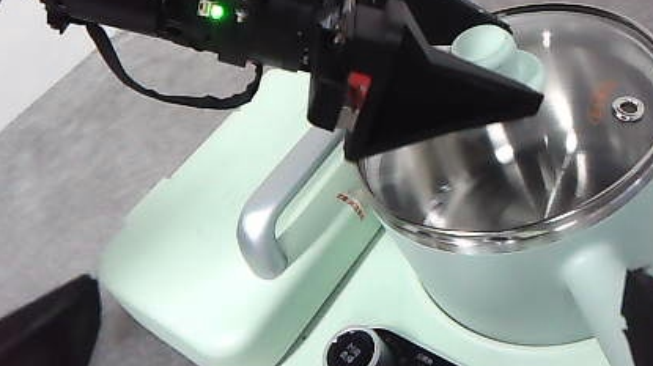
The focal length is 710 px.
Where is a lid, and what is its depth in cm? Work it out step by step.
Pixel: (622, 80)
Opposite edges: (433, 245), (640, 27)
Apparent size = √((640 − 433)² + (245 − 27)²) = 301 px
Real size ≈ 14.5 cm
Distance = focal length × real size / apparent size = 710 × 14.5 / 301 = 34.2 cm
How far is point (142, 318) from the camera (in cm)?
45.2
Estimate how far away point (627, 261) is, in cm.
30.4
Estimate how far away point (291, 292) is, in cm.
39.8
